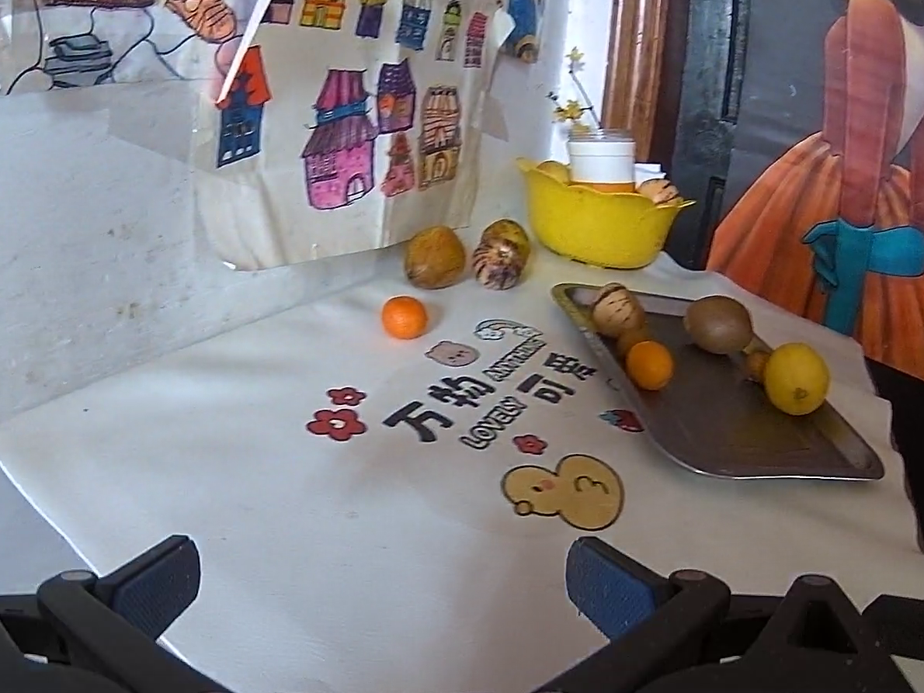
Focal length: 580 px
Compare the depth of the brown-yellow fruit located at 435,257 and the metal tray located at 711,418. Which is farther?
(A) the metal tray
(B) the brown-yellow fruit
(B)
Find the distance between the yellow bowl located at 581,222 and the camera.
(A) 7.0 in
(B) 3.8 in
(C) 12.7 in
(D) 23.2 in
(D)
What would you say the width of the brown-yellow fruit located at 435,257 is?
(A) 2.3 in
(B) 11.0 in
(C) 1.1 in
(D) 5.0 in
(A)
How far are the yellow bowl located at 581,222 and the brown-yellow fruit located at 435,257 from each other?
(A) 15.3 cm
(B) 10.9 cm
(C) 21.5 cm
(C)
